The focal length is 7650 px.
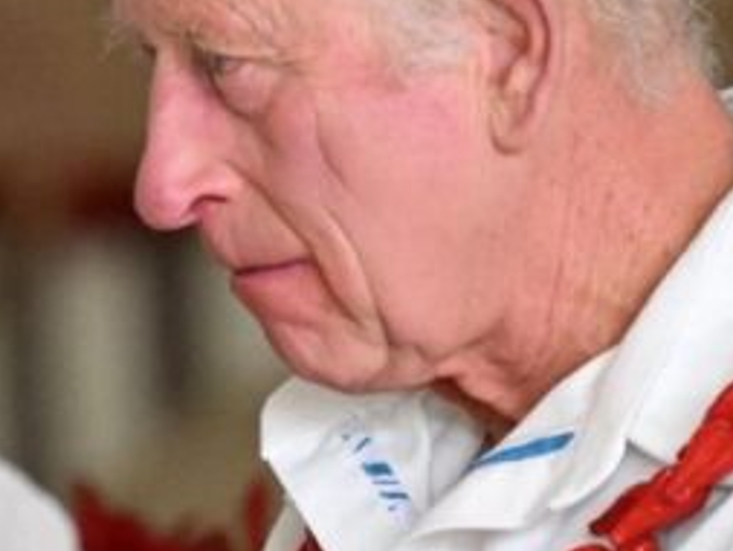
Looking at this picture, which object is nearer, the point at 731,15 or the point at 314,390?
the point at 314,390

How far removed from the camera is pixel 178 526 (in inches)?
217

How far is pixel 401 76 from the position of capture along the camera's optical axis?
10.8 ft

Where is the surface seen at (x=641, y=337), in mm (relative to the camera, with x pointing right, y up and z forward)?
(122, -28, 3397)

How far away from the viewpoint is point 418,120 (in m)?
3.32

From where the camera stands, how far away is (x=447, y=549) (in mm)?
3565

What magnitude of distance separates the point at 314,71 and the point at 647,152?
7.7 inches

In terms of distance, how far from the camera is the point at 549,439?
349 cm

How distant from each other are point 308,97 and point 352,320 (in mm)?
164

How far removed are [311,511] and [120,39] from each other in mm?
317

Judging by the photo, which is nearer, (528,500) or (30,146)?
(528,500)

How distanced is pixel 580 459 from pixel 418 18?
0.80ft

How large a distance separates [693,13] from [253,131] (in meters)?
0.24

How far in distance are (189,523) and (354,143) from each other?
2174mm

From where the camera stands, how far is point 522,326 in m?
3.47

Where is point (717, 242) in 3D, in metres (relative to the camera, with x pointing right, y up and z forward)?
(0.16, 0.01, 3.41)

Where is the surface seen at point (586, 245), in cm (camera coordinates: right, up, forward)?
(10, 1, 343)

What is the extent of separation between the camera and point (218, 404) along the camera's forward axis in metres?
8.08

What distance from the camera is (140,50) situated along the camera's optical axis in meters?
3.49

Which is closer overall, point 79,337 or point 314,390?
point 314,390

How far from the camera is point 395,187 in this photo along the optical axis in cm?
335
